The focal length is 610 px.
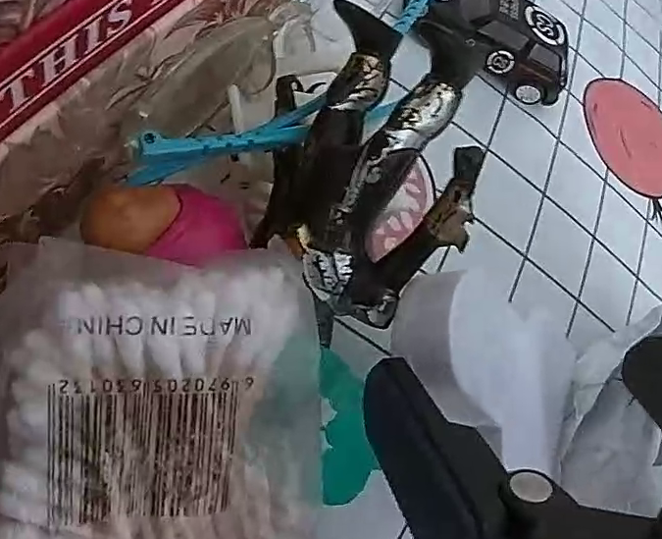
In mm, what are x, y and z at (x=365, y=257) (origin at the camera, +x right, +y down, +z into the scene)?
(7, -2, 130)

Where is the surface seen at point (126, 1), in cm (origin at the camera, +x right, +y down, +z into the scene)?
(-3.4, -4.6, 9.2)

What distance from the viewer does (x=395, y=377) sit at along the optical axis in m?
0.107

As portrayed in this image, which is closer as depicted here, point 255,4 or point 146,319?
point 146,319

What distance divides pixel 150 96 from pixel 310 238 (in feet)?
0.158

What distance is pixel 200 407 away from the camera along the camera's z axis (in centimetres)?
10.2

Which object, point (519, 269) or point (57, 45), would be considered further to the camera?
point (519, 269)

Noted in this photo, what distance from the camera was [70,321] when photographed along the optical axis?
3.78 inches

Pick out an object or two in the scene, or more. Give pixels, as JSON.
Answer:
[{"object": "white tissue", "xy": [483, 357]}]

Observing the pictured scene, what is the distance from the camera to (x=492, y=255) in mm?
206

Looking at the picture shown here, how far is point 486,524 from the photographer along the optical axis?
3.09 inches

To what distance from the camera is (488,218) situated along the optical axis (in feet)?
0.690

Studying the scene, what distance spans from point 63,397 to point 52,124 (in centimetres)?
5.1

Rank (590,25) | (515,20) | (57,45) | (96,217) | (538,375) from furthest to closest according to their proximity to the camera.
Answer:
1. (590,25)
2. (515,20)
3. (538,375)
4. (96,217)
5. (57,45)

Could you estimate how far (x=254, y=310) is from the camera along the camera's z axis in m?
0.110

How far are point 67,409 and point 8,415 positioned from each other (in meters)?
0.010

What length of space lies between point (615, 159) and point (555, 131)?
36 mm

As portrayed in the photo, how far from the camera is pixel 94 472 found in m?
0.093
